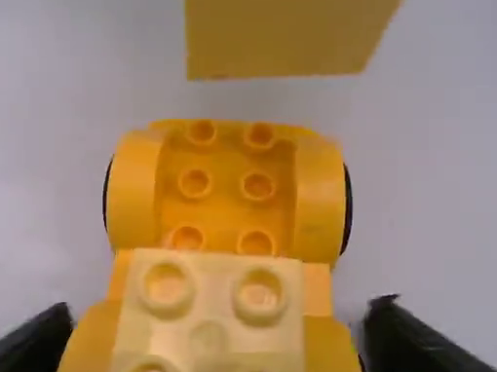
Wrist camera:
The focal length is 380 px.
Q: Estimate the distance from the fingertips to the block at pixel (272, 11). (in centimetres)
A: ~7 cm
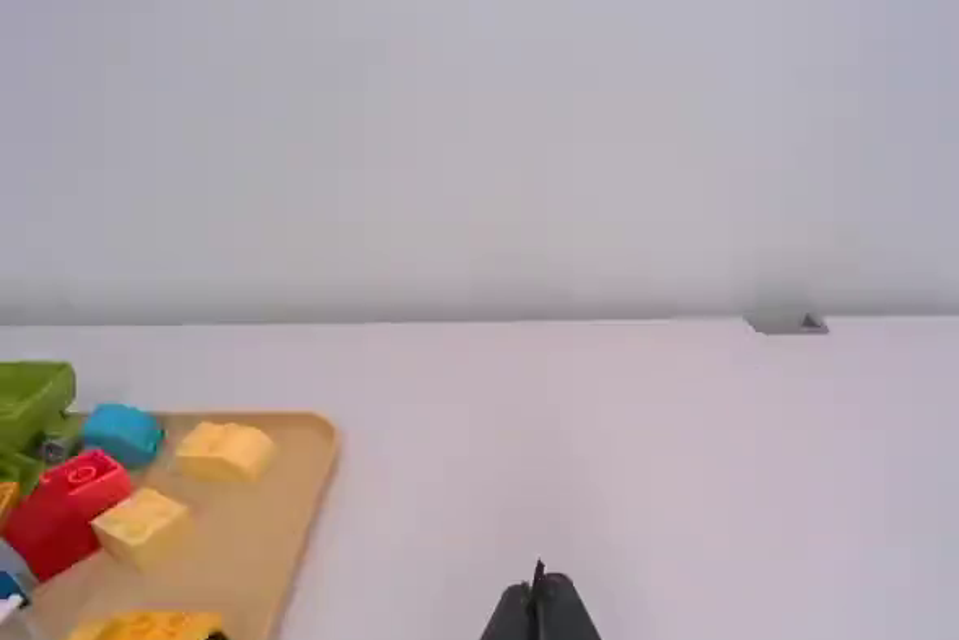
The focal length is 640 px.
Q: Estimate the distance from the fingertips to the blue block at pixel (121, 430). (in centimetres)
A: ~38 cm
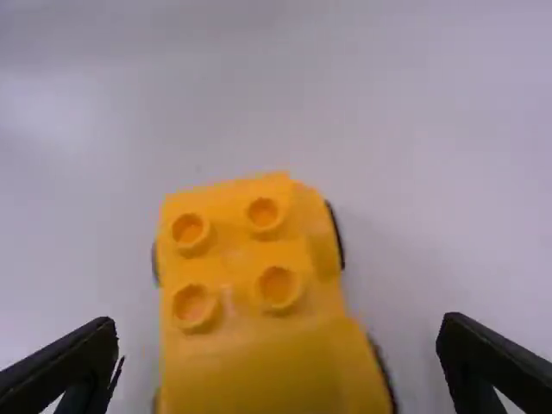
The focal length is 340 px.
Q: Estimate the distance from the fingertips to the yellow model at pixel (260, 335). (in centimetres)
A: ~3 cm
